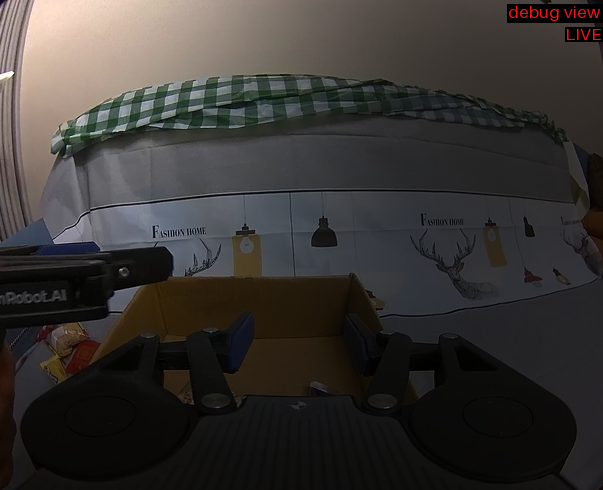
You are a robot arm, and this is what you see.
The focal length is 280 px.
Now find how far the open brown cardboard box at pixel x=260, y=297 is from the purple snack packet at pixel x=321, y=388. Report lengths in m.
The purple snack packet at pixel x=321, y=388 and the open brown cardboard box at pixel x=260, y=297 are 0.138 m apart.
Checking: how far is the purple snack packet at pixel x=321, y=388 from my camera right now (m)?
The range from the camera to the purple snack packet at pixel x=321, y=388 is 0.295 m.
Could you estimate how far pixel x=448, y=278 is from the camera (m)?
Looking through the camera, pixel x=448, y=278 is about 0.567 m away.
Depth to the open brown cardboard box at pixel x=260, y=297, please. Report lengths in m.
The photo places the open brown cardboard box at pixel x=260, y=297 at a depth of 0.358 m.
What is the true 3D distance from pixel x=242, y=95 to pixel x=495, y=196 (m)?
Pixel x=242, y=95 and pixel x=495, y=196 are 0.697 m apart.
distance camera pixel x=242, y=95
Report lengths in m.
The camera depth at pixel x=242, y=95 is 0.549 m.
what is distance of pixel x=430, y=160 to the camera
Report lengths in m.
The camera sees pixel x=430, y=160 at a depth of 0.618 m.
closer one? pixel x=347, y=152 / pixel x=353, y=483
For pixel x=347, y=152 versus pixel x=353, y=483, closer to the camera is pixel x=353, y=483.
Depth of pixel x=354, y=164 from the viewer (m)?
The camera sees pixel x=354, y=164 at a depth of 0.605 m.
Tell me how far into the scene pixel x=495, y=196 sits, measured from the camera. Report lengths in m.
The range from the camera to pixel x=495, y=196 is 0.639 m.
